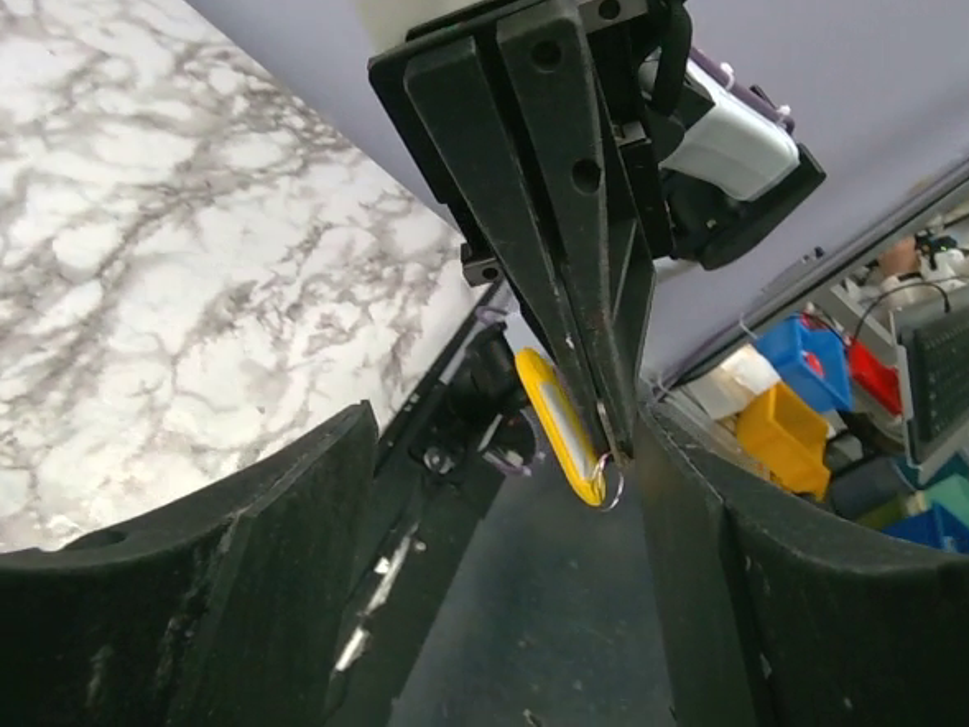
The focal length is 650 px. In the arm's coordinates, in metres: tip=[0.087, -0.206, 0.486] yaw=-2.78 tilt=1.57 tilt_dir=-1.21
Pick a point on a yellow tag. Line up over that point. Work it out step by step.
Yellow tag: at (571, 446)
Where the gripper would land: (143, 724)
Offset right in the image ≈ 0.032 m
Offset up in the image ≈ 0.011 m
Image right, in the arm's axes = (cos(yaw), sin(yaw)) = (cos(-2.78), sin(-2.78)) = (-0.935, -0.354)
Image up, in the arm's axes = (-sin(yaw), cos(yaw)) = (0.354, -0.935)
Move = offset right × image right + offset up × image up = 0.032 × (-0.935, -0.354) + 0.011 × (0.354, -0.935) = (-0.026, -0.022) m
Goal = tip + move = (0.087, -0.206) + (-0.026, -0.022) = (0.061, -0.228) m
Distance to move = √((-0.026)² + (-0.022)²) = 0.034 m
Lined up before moving (within 0.02 m)? 0.034 ≥ 0.02, so no
